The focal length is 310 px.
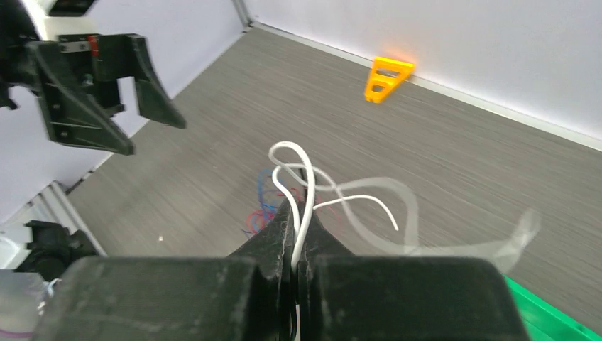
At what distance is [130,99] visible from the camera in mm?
841

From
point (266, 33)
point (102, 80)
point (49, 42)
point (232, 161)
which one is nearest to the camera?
point (49, 42)

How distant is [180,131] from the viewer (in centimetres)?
79.1

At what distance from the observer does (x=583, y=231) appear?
465 mm

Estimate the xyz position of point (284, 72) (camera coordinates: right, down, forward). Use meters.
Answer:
(-0.049, -0.262, 0.810)

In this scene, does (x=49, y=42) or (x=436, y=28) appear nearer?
(x=49, y=42)

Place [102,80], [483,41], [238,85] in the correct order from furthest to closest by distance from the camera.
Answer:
[238,85] → [483,41] → [102,80]

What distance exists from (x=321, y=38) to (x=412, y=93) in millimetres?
311

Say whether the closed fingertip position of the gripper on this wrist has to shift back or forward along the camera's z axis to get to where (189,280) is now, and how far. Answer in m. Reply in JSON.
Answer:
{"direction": "back", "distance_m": 0.117}

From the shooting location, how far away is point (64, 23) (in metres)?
0.31

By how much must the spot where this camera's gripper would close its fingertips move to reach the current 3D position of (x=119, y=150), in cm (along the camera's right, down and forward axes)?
(-18.9, -3.9, 16.9)

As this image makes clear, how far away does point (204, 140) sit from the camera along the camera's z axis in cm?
75.2

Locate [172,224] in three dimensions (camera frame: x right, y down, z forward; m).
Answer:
(-0.278, 0.113, 0.650)

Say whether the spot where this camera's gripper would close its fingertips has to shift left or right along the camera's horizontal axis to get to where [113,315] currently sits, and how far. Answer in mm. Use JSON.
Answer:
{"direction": "left", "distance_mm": 16}

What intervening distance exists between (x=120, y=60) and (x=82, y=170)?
2.097 ft

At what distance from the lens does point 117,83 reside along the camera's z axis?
14.99 inches

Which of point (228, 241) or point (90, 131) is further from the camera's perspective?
point (228, 241)

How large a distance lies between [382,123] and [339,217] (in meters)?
0.23

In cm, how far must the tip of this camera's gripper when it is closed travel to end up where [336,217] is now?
43.2

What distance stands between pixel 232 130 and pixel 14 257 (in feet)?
1.50

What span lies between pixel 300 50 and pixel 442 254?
62.4 centimetres

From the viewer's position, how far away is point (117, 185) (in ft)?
2.45

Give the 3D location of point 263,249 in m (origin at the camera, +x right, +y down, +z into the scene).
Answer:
(-0.011, 0.022, 0.086)

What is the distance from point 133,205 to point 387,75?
25.99 inches

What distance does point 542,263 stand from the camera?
17.95 inches

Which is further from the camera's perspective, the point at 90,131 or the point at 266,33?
the point at 266,33

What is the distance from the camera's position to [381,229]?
54.0 cm
